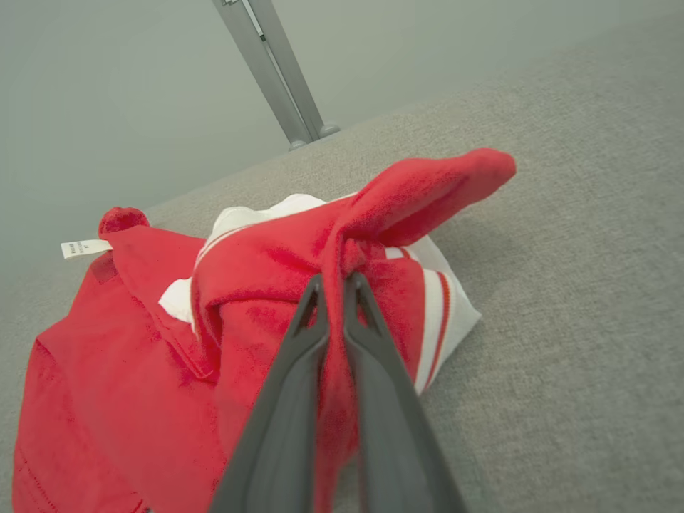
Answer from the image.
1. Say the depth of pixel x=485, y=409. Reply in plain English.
Its depth is about 12.7cm.
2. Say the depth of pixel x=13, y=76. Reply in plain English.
Its depth is about 46.1cm.
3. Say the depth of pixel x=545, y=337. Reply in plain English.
Its depth is about 13.6cm.
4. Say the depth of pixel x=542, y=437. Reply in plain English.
Its depth is about 11.7cm.
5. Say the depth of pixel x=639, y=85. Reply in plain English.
Its depth is about 21.7cm.
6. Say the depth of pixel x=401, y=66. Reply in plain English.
Its depth is about 52.6cm.
